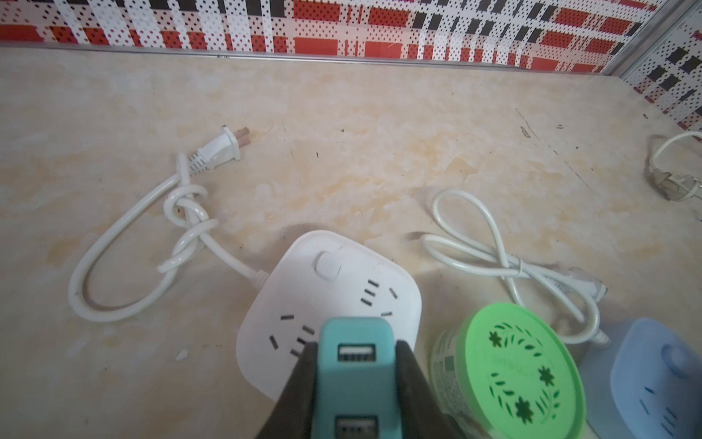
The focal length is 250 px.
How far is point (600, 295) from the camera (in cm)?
20.2
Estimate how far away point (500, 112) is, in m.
0.363
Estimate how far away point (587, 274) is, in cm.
21.2
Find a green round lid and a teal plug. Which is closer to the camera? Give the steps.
Green round lid: at (520, 383), depth ≈ 13.1 cm
Teal plug: at (357, 409), depth ≈ 7.4 cm
Depths: 7.4 < 13.1
Answer: teal plug
